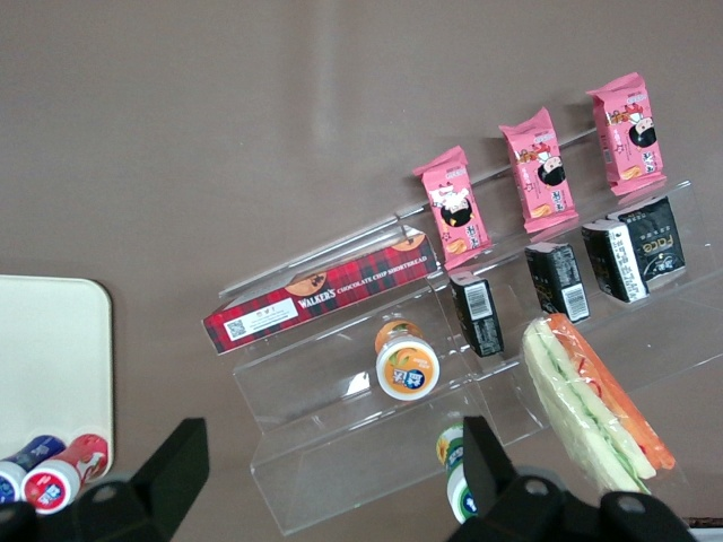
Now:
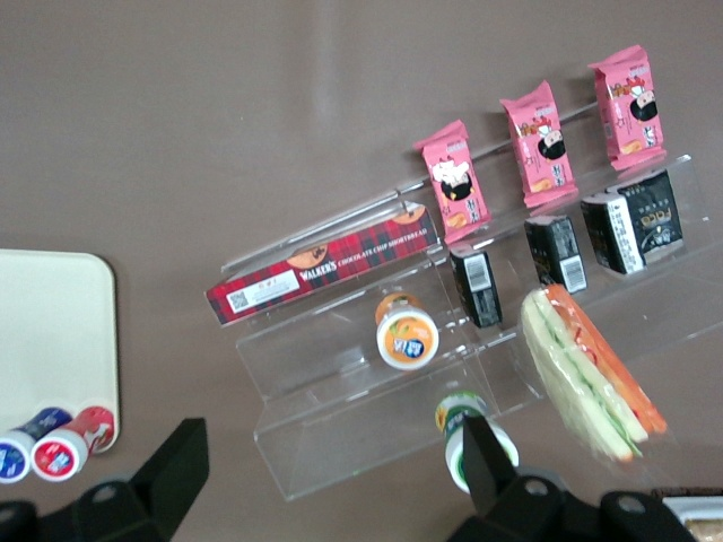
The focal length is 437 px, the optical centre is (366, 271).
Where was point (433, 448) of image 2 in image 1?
[434, 481]
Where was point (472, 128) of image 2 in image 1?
[472, 153]
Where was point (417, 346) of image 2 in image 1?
[417, 376]
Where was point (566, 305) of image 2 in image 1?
[569, 335]
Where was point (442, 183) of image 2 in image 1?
[441, 208]
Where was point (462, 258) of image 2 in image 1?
[463, 286]
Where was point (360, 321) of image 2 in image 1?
[360, 348]
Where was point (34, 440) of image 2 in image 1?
[25, 472]
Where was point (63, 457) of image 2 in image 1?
[54, 489]
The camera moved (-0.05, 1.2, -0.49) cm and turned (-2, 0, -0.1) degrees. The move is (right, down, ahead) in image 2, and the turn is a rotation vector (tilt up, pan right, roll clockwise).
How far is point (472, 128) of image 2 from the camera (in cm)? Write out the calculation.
In image 1: (472, 153)
Lens distortion: small
Without the rotation = (472, 153) rotated by (2, 0, 0.1) degrees = (473, 137)
Parallax in y = 137 - 128 = 9 px, too small to triangulate
Estimated depth ≈ 52.9 cm
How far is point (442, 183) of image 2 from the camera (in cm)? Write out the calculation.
In image 1: (441, 208)
Lens distortion: small
Without the rotation = (441, 208) rotated by (2, 0, 0.1) degrees = (442, 192)
Parallax in y = 192 - 183 = 9 px, too small to triangulate
Estimated depth ≈ 47.2 cm
